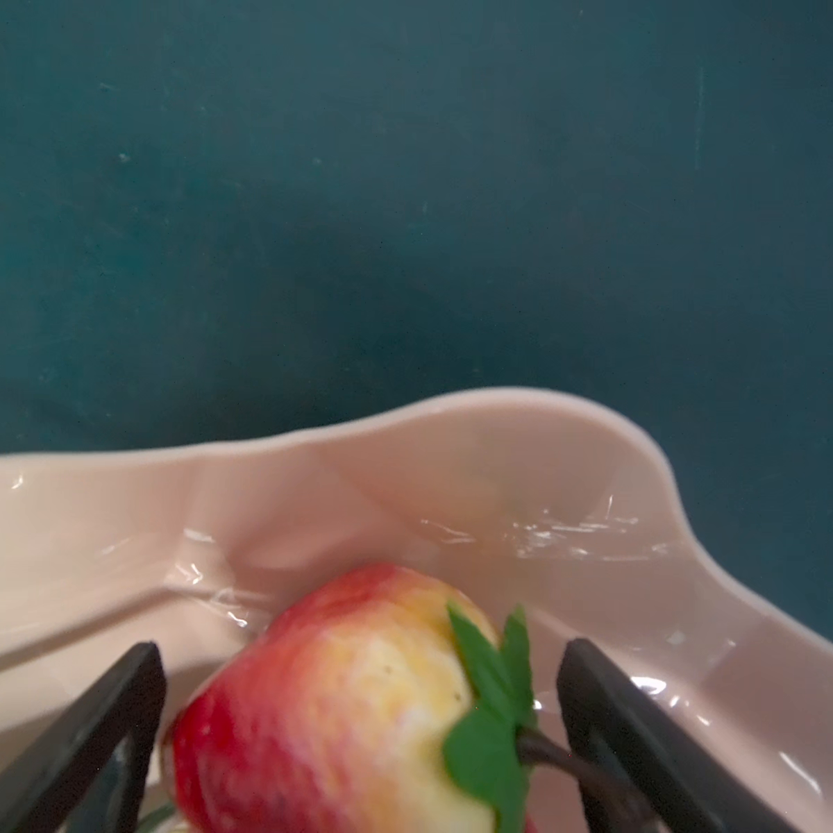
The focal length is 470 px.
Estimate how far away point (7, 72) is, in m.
0.129
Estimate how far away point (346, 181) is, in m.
0.130
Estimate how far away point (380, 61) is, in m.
0.127
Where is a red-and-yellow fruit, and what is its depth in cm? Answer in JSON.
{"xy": [304, 741], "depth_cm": 7.4}
